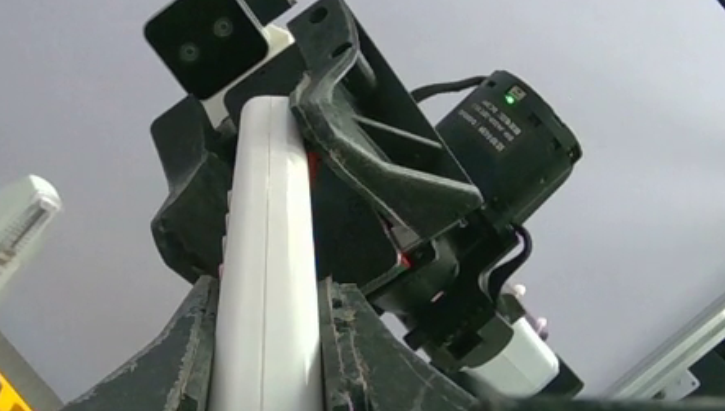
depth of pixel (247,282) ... 115mm
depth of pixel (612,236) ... 918mm
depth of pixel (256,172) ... 149mm
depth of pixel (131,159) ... 849mm
